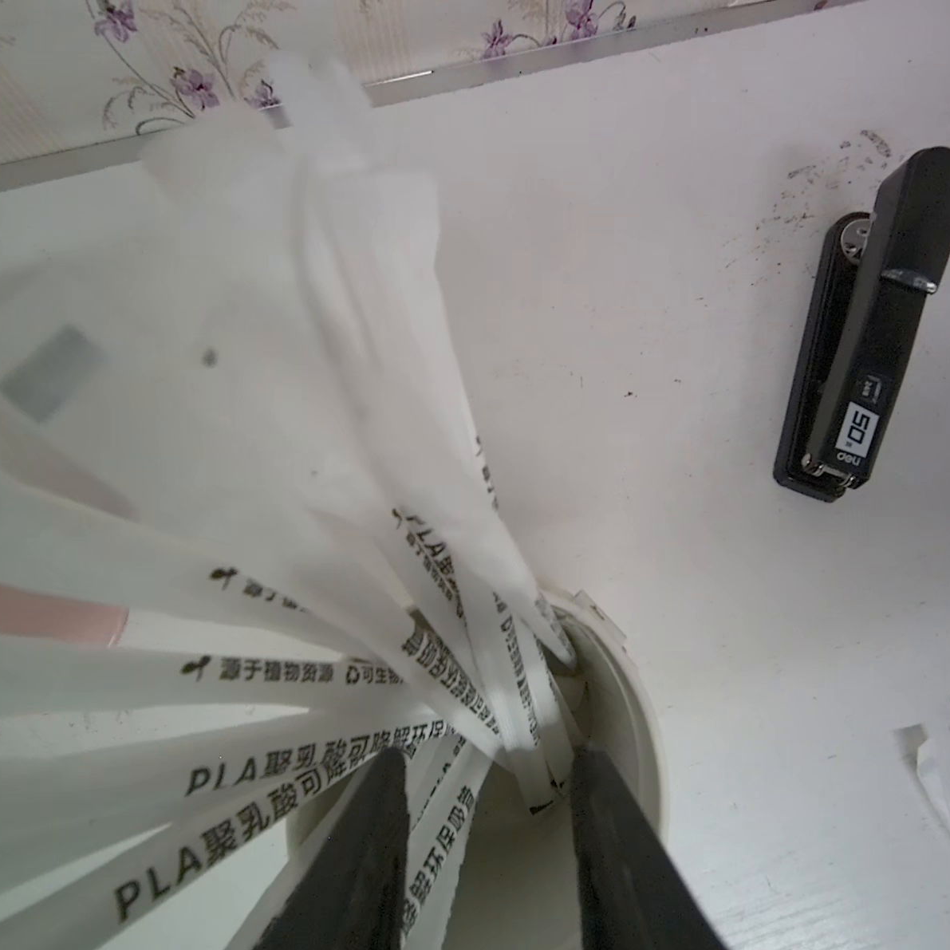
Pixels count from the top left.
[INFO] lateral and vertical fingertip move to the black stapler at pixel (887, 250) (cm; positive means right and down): 17.0, -6.3
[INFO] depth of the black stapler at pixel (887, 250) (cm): 23.7
